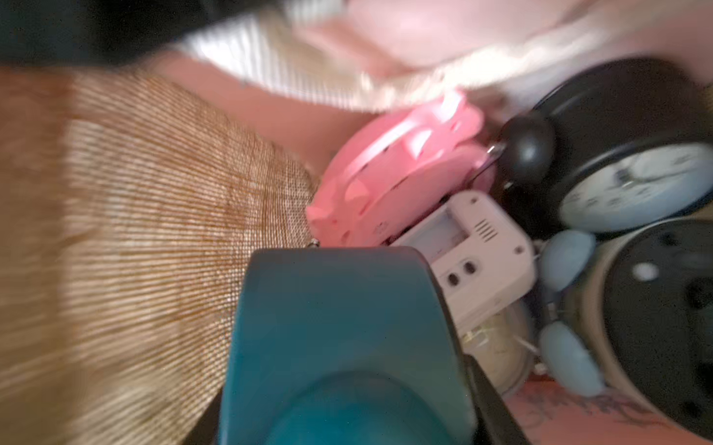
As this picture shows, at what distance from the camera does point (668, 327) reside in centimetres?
14.9

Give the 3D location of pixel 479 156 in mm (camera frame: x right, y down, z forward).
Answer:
(59, -31, 163)

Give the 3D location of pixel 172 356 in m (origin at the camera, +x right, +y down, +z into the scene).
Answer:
(-0.057, 0.038, 0.100)

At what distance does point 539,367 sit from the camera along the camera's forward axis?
0.672 ft

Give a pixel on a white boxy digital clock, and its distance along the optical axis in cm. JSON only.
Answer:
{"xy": [473, 252], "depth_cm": 17.2}

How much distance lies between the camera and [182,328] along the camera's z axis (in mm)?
107

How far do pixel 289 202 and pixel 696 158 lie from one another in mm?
191

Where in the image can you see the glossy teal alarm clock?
(336, 308)

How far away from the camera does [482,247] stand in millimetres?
172

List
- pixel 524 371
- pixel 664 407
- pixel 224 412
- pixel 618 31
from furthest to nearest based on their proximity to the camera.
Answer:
pixel 524 371, pixel 664 407, pixel 618 31, pixel 224 412

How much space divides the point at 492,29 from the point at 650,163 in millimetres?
99

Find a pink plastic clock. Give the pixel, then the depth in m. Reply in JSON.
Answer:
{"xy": [402, 171], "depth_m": 0.152}

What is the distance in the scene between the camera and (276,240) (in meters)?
0.173

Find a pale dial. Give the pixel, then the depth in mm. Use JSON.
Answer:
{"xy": [649, 189], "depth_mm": 162}

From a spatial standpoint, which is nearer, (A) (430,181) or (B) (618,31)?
(B) (618,31)

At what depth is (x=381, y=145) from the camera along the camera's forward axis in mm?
143

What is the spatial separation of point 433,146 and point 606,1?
0.071m

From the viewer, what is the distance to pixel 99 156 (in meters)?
0.080

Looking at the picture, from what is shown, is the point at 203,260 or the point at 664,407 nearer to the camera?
the point at 203,260

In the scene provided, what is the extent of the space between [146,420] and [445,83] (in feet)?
0.469

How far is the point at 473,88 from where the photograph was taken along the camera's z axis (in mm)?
145
